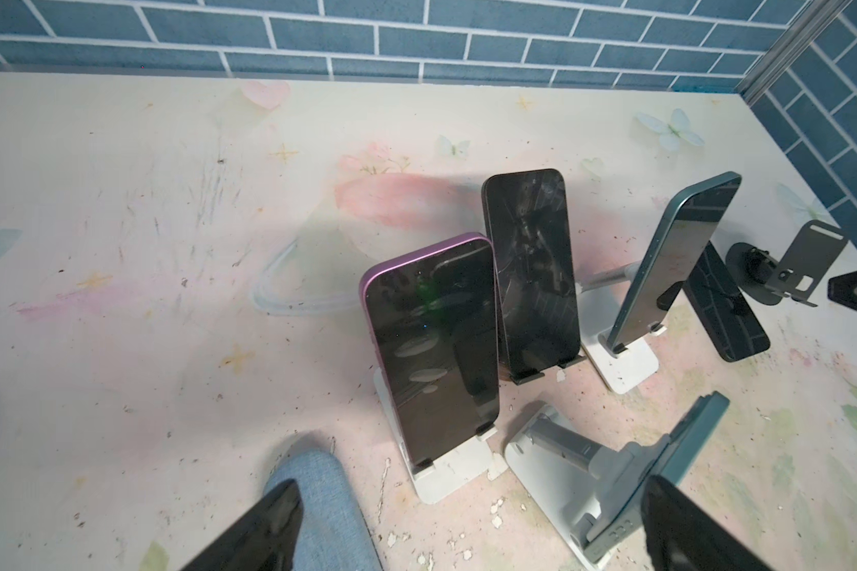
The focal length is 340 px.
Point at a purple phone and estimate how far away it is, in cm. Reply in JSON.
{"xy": [425, 293], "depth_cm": 17.2}
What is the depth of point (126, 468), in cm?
24.5
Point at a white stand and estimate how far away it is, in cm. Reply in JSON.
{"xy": [463, 462], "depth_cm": 28.5}
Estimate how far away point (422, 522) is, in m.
0.266
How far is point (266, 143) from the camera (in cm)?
38.7
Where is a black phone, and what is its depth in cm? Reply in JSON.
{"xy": [524, 199], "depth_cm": 26.5}
